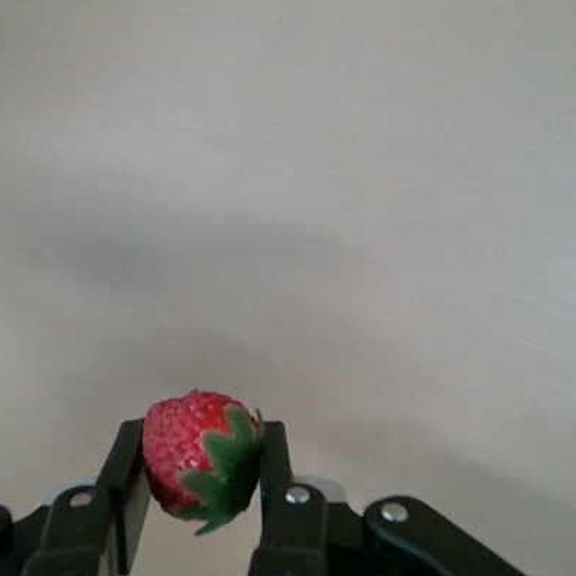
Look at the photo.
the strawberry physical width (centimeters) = 2.8
